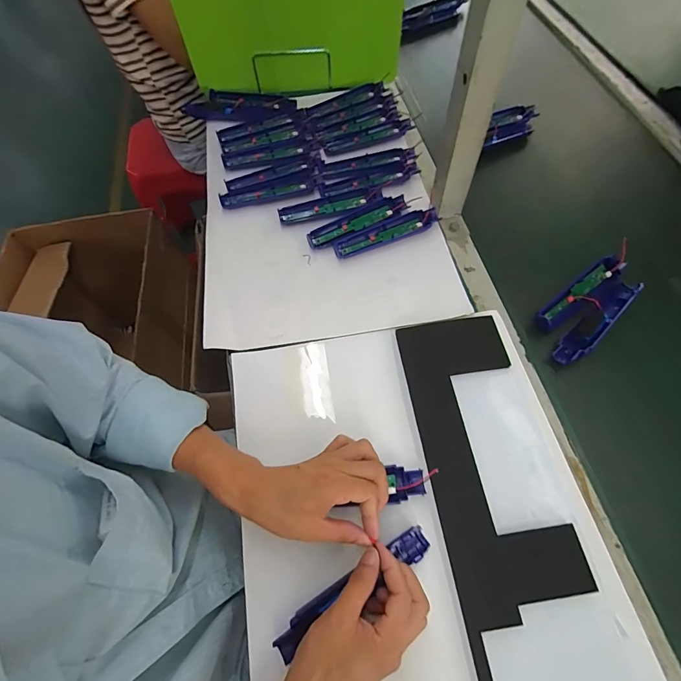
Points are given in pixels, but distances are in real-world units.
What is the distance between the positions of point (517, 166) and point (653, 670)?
2.450ft

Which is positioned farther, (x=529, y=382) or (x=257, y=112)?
(x=257, y=112)

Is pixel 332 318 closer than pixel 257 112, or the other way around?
pixel 332 318

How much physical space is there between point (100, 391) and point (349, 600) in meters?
0.292

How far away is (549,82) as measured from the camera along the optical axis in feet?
2.704

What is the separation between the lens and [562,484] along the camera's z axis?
1.340 ft

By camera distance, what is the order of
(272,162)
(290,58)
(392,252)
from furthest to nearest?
1. (290,58)
2. (272,162)
3. (392,252)

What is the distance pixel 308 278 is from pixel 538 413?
353mm

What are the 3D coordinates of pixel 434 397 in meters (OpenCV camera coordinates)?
(0.117, 0.072, 0.464)

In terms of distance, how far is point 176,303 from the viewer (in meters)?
0.848

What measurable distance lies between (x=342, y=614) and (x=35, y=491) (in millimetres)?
248

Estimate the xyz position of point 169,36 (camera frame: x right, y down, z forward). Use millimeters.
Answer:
(-371, -658, 804)

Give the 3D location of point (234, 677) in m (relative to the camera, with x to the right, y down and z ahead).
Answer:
(-0.115, 0.364, 0.401)

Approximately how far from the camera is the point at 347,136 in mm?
689

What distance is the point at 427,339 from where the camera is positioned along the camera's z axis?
0.495 m

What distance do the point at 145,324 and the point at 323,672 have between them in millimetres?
760

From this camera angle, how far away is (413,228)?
57.6cm

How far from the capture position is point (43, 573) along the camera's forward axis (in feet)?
0.697

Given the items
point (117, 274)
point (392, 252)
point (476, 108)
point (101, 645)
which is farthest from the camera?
point (117, 274)

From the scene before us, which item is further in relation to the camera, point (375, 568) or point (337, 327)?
point (337, 327)

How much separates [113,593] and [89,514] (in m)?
0.060

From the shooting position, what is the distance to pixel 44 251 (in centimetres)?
97.5

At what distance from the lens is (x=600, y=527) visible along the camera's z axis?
0.395m
